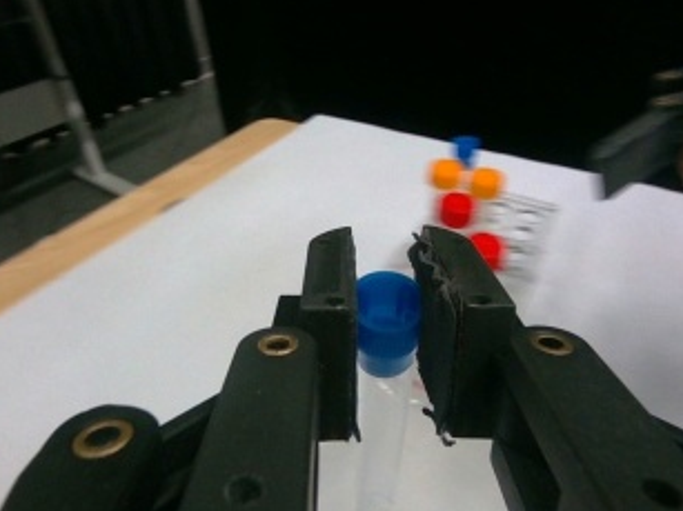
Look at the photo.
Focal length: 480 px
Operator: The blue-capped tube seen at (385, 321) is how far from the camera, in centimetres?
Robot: Close to 8.8 cm.
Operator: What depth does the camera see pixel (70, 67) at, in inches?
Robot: Its depth is about 79.2 in.
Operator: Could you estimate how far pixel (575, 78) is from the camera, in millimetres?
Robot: Around 866 mm.
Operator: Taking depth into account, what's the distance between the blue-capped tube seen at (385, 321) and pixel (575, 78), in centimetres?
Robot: That's roughly 94.0 cm.
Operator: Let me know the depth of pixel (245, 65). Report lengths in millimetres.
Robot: Estimated at 1402 mm.
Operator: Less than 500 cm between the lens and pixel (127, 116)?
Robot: yes
